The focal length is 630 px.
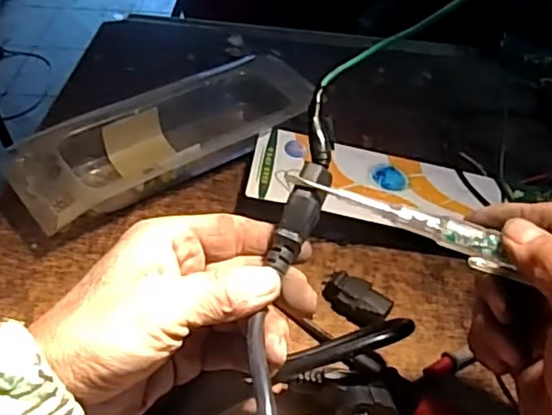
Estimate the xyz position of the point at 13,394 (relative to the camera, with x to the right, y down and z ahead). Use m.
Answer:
(-0.105, 0.074, 0.248)

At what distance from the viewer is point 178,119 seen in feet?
1.76

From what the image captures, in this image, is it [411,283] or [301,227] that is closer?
[301,227]

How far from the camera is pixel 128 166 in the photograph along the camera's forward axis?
50.7cm

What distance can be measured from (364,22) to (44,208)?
128.1cm

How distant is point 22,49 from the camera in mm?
2226

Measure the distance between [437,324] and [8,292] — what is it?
0.921 feet

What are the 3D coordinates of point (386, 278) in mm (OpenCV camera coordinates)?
(77, 49, 439)

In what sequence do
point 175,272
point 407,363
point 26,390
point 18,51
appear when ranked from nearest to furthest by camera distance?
point 26,390
point 175,272
point 407,363
point 18,51

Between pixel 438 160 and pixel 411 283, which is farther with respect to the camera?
pixel 438 160

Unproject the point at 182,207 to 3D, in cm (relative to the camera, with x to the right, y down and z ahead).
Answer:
(-7.0, 0.0, 47.4)

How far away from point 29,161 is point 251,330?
0.25m

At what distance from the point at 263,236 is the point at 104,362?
10.7 centimetres

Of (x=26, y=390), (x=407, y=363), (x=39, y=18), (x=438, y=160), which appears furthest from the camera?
(x=39, y=18)

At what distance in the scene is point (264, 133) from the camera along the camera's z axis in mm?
501

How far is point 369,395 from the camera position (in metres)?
0.34

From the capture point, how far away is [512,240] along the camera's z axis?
291mm

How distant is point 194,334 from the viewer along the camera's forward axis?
0.32 meters

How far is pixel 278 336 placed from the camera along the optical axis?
0.29 meters

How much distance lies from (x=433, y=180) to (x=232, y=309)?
26.2cm

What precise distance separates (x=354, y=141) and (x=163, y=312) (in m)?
0.32

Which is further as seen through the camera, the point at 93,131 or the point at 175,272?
the point at 93,131

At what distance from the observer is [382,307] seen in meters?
0.41
